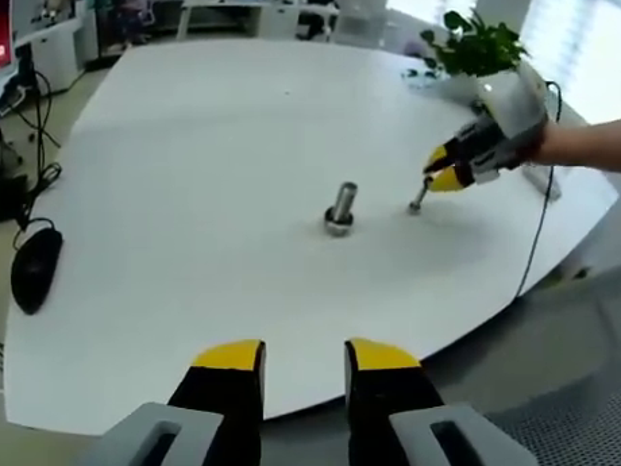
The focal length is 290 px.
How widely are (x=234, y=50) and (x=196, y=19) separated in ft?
14.12

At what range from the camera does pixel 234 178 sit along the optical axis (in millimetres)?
387

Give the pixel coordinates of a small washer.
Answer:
(416,204)

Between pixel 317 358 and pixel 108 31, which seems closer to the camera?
pixel 317 358

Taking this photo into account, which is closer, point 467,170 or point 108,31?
point 467,170

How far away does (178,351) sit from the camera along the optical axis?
0.23 metres

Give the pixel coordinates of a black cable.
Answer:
[537, 234]

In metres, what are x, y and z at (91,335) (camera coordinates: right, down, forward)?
(-0.216, 0.107, 0.210)

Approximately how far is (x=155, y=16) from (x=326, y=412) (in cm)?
547.7

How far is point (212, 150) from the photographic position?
0.42 metres

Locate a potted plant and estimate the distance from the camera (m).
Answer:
(474, 43), 0.671 m

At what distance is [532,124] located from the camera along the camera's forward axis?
0.21 m

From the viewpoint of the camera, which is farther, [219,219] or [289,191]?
[289,191]

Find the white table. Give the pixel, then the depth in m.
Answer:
(186, 235), 0.312 m

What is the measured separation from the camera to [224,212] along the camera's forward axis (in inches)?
13.58

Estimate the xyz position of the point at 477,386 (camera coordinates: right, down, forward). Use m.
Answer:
(0.187, 0.174, 0.247)

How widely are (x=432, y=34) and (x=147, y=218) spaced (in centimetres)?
106.9

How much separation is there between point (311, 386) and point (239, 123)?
44.0 centimetres

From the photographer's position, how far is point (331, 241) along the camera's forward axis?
345 millimetres

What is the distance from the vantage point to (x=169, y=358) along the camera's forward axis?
22.2 centimetres

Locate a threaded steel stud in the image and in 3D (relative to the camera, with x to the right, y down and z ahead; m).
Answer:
(340, 210), at (0.035, -0.026, 0.331)

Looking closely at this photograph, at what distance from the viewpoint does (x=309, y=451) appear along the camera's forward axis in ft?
0.64

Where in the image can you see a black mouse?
(35,266)
